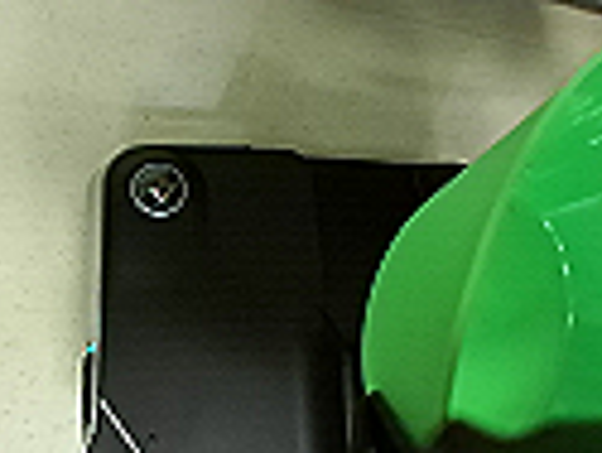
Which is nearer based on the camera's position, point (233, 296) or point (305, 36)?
point (233, 296)

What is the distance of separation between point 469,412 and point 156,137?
0.686 metres

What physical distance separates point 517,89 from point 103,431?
43.29 inches

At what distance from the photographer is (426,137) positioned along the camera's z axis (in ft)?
3.092

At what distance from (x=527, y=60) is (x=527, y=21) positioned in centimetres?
10.6

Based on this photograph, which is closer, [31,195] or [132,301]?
[132,301]

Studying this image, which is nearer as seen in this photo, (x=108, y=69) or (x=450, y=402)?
(x=450, y=402)

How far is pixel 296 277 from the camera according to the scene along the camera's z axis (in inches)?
18.49

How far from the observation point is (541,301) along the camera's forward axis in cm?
18.3

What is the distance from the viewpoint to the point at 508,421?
0.174 meters

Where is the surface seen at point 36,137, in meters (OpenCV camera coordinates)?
(-0.406, -0.137, 0.682)

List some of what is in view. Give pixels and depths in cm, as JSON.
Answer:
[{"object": "pale speckled floor", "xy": [16, 146], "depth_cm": 67.2}]

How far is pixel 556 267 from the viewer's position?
0.607 ft

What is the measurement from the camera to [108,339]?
16.07 inches

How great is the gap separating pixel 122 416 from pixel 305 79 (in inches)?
26.56

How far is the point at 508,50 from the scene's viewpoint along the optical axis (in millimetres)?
1060

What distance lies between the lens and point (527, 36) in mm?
1090

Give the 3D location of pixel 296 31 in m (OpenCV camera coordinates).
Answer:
(-0.009, -0.387, 0.865)
